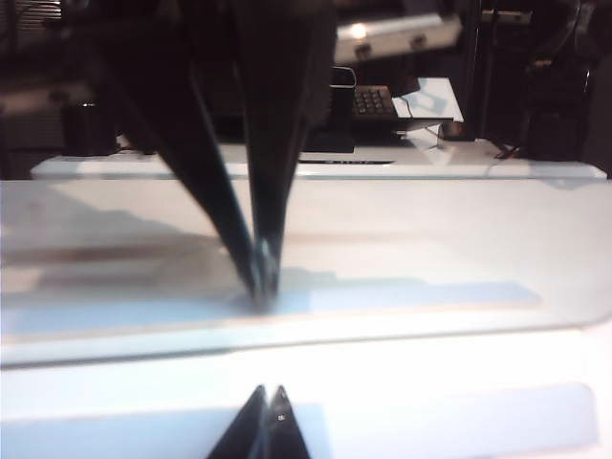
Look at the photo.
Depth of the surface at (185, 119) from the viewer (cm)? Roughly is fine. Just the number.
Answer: 11
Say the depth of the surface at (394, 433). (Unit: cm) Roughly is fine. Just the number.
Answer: 11
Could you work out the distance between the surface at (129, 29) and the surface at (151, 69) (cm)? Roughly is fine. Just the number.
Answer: 1
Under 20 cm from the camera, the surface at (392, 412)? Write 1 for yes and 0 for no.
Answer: 1
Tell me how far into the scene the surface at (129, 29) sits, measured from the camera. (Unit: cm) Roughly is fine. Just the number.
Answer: 10
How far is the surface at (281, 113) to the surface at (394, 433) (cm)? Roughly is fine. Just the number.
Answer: 8
